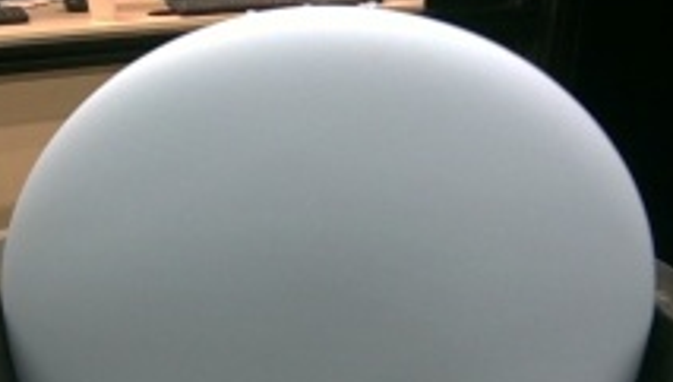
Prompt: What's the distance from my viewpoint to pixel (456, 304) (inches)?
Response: Approximately 2.8 inches

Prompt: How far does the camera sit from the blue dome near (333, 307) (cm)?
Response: Approximately 6.9 centimeters

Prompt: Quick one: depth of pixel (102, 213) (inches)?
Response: Approximately 2.7 inches

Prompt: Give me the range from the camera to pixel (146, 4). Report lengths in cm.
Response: Approximately 162.3 centimeters

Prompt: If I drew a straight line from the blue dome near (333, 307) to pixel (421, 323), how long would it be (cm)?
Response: Approximately 0.9 centimeters

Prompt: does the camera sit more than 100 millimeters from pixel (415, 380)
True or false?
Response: False

